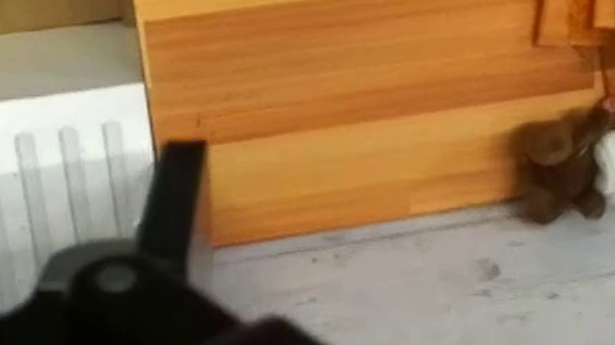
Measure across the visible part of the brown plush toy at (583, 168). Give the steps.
Physical span ≈ 4.6 cm
Endpoints: (578, 115), (589, 217)
Span in pixels = sqrt((589 - 578)^2 + (217 - 115)^2) = 103 px
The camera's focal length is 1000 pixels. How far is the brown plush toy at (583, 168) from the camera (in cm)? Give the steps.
Distance = focal length * physical span / span in pixels = 1000 * 4.6 / 103 = 44.7 cm
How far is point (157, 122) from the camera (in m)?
0.427
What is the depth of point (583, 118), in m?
0.450
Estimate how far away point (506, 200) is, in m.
0.464
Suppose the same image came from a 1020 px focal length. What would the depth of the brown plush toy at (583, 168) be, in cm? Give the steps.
Distance = focal length * physical span / span in pixels = 1020 * 4.6 / 103 = 45.6 cm
